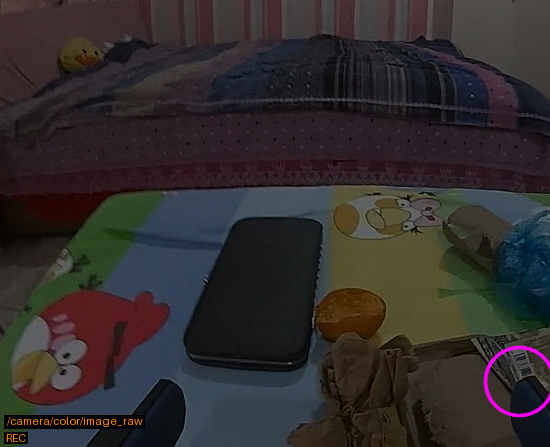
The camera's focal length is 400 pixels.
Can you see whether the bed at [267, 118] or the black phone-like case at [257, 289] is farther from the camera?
bed
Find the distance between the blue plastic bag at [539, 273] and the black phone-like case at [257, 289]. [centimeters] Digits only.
19.8
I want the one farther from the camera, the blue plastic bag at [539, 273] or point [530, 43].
point [530, 43]
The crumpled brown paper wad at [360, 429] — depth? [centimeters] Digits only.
15.0
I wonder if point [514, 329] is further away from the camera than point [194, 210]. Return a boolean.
false
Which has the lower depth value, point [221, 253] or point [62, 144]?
point [221, 253]
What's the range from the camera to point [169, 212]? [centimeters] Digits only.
41.1
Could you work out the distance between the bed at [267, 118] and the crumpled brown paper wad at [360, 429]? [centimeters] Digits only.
96.6
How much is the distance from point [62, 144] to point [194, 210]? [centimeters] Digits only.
101.7
